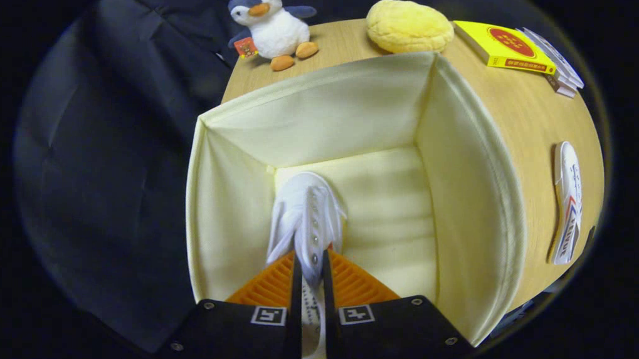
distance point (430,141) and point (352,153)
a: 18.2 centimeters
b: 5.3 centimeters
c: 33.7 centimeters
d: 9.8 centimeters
d
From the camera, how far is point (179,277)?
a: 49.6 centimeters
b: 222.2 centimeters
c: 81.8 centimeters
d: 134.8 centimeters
a
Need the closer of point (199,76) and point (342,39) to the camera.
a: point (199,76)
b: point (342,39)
b
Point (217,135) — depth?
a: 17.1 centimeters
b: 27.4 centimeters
a
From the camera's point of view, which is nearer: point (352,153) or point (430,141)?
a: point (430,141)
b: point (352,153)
a
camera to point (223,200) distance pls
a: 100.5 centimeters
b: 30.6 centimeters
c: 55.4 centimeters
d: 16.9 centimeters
d
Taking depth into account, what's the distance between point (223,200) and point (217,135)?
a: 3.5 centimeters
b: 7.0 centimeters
b
